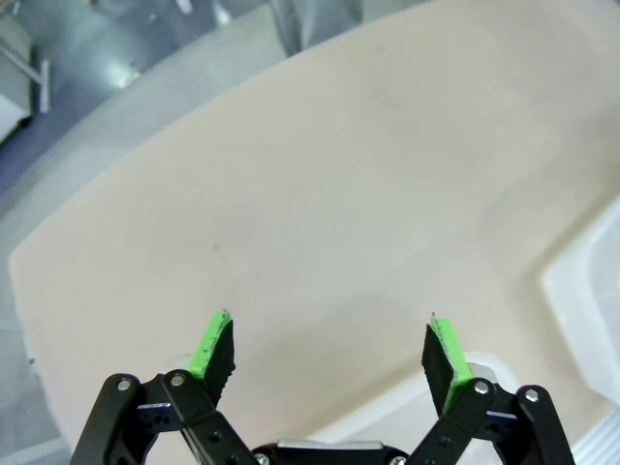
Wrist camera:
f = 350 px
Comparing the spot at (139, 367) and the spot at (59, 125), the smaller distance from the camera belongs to the spot at (139, 367).
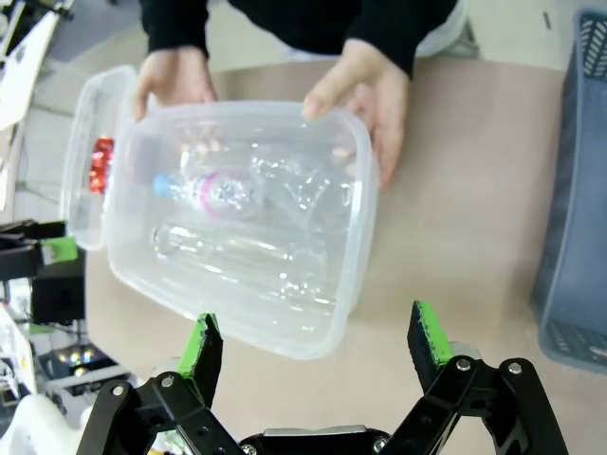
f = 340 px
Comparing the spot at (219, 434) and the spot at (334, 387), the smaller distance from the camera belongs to the spot at (219, 434).
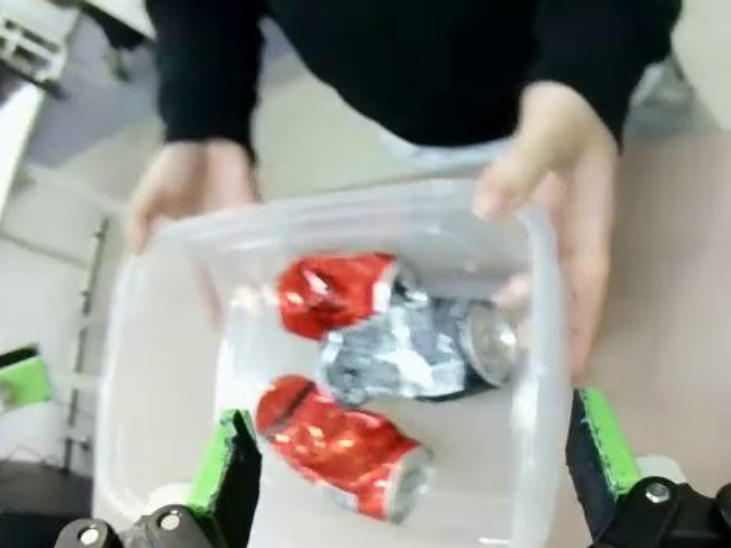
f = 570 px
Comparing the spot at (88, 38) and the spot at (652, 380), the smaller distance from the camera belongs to the spot at (652, 380).
